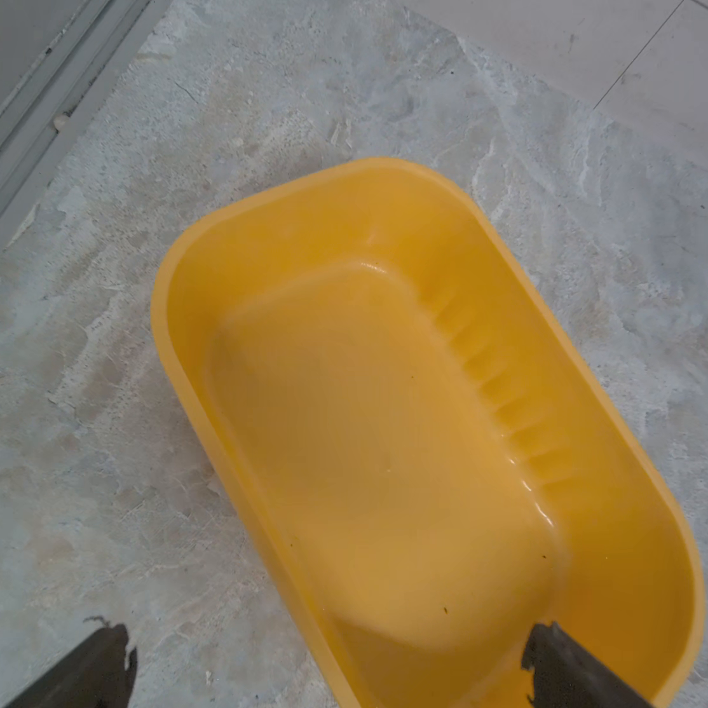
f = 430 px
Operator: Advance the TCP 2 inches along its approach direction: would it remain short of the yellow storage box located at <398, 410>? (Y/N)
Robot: Y
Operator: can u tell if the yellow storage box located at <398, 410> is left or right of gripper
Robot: right
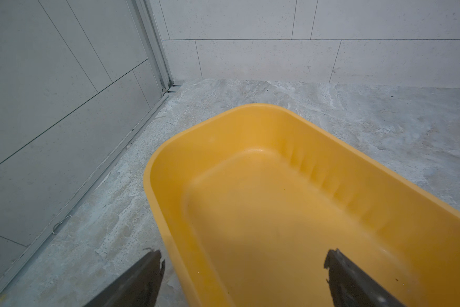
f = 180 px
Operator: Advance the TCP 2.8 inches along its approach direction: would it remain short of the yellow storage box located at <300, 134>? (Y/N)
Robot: Y
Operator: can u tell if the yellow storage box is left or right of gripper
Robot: right
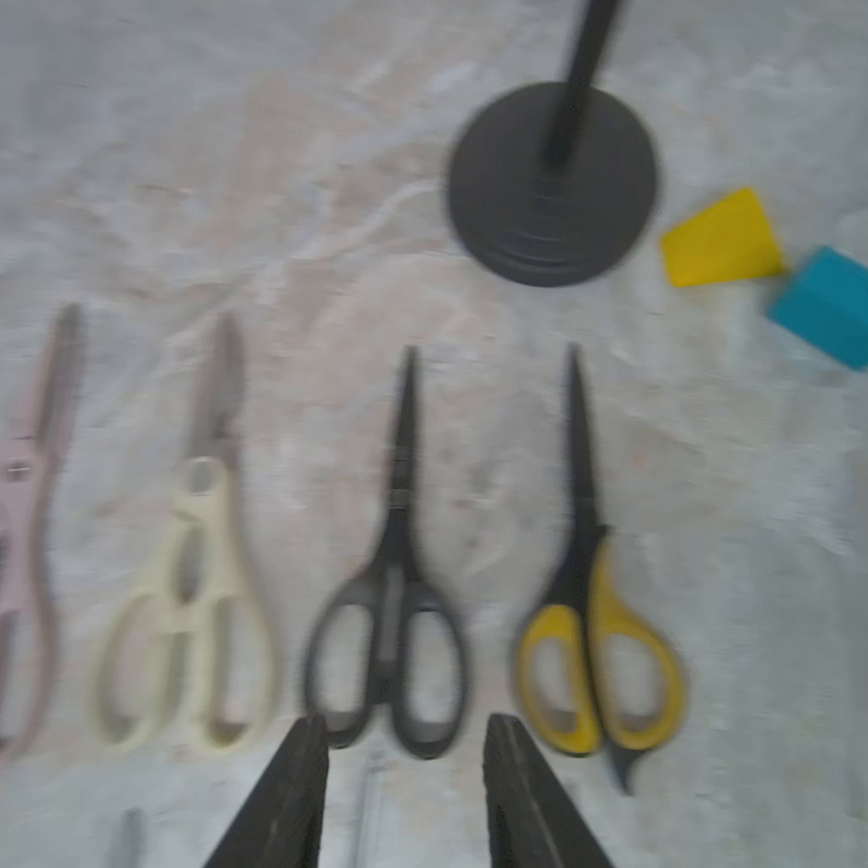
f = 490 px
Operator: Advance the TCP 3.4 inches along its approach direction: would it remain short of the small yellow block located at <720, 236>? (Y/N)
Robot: Y
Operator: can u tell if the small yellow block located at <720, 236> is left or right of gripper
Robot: right
